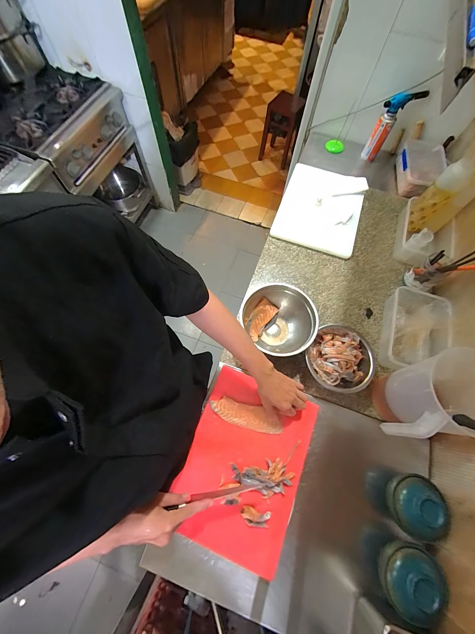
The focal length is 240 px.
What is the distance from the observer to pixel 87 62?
142.3 centimetres

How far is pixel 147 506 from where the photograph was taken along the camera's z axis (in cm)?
42.8

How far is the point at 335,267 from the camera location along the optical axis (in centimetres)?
86.9

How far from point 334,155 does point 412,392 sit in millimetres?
1141

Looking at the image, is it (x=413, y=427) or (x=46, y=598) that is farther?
(x=46, y=598)

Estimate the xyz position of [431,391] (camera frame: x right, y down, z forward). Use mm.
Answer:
(405, 155, 504)

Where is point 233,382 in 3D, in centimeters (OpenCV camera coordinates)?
(-1.2, 18.0, 66.3)

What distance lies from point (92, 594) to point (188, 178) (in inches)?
110.63

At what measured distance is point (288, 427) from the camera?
61.8 cm

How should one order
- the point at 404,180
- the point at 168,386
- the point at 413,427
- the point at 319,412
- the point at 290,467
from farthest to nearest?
the point at 404,180
the point at 319,412
the point at 290,467
the point at 413,427
the point at 168,386

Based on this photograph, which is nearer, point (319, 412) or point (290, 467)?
point (290, 467)

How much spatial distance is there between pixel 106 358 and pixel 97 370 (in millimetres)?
15

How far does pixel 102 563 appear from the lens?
1214 millimetres

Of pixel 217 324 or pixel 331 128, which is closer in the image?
pixel 217 324

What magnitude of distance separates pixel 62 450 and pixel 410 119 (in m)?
1.515

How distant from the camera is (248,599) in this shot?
1.681 ft

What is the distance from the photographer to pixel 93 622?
1.117m

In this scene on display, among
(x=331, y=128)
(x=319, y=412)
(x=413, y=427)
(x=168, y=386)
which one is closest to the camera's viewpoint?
(x=168, y=386)

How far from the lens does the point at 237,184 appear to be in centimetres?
238.4

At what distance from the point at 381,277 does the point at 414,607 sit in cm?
81.7

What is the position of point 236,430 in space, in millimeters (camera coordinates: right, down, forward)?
(-4, 294, 622)

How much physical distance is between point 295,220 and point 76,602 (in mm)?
2066

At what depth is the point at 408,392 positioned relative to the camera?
0.557 metres
